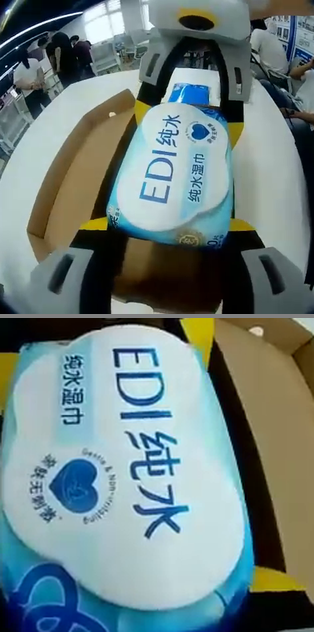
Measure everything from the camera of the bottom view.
Comparing how far the open shoe box seen at (309, 476) and pixel (182, 510) are from the camera, the nearer is pixel (182, 510).
The camera sees pixel (33, 579) at a depth of 7 cm.
From where the picture was taken, pixel (247, 430) is about 17 cm away.
The camera is separated from pixel (176, 476) by 8 cm.
